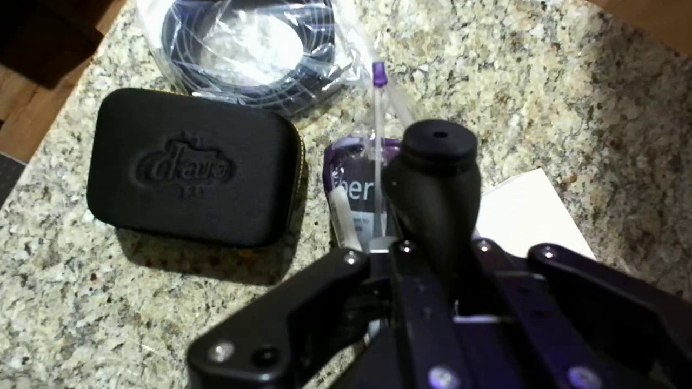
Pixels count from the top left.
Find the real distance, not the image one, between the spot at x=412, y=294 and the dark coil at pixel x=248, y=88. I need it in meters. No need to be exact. 0.24 m
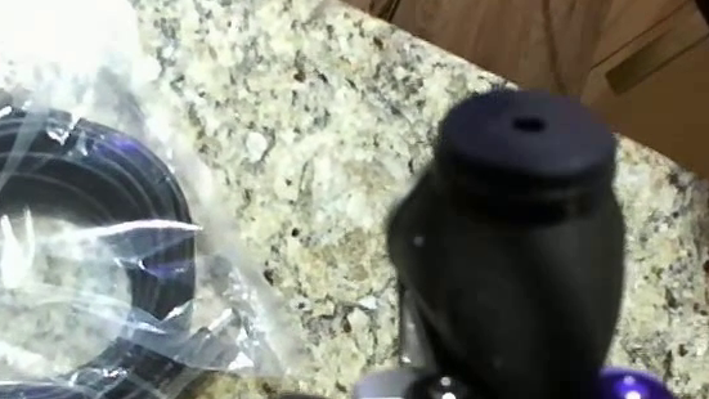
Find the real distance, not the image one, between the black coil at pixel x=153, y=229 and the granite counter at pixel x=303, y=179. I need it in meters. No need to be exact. 0.08 m
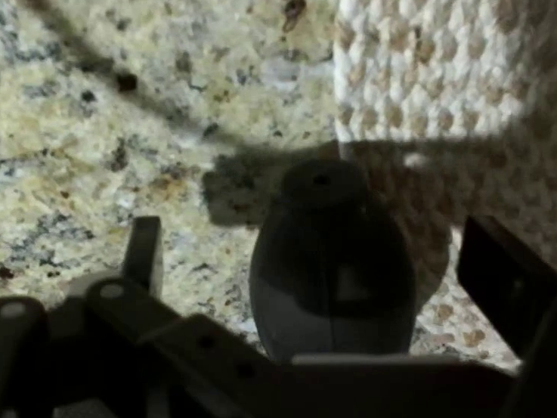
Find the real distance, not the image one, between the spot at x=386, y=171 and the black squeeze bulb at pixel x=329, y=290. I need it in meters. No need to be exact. 0.06 m
